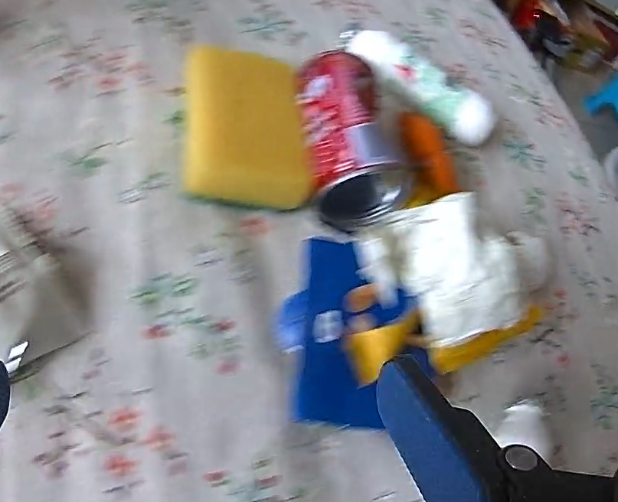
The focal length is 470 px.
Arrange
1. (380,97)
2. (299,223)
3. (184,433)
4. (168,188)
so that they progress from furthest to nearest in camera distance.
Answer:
(380,97), (299,223), (168,188), (184,433)

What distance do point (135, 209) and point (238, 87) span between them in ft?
0.261

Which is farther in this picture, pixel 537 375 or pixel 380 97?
pixel 380 97

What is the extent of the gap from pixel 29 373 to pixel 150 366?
0.166 ft

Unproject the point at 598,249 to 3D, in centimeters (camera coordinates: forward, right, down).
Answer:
(32.8, 23.7, 0.2)

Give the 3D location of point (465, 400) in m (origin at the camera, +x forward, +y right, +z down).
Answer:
(0.230, 0.086, 0.077)

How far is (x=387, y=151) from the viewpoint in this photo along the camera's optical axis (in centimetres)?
21.3

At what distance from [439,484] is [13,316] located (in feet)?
0.521

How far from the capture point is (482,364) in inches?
9.58

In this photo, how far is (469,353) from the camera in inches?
8.39

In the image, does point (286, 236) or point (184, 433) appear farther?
point (286, 236)

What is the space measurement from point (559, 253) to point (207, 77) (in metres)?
0.263

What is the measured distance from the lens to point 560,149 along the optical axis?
1.195ft

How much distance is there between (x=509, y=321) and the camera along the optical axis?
0.607 feet

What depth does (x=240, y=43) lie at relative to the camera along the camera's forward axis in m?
0.282

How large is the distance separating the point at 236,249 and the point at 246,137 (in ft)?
0.172

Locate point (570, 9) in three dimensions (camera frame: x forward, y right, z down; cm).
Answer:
(107.9, 80.5, -65.6)

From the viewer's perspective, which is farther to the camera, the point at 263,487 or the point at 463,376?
the point at 463,376

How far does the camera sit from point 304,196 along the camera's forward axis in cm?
22.4

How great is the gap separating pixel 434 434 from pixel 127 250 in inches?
6.17

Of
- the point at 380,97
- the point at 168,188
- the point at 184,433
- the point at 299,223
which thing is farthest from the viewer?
the point at 380,97

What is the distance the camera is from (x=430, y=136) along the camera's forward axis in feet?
0.856

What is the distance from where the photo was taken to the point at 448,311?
0.608ft
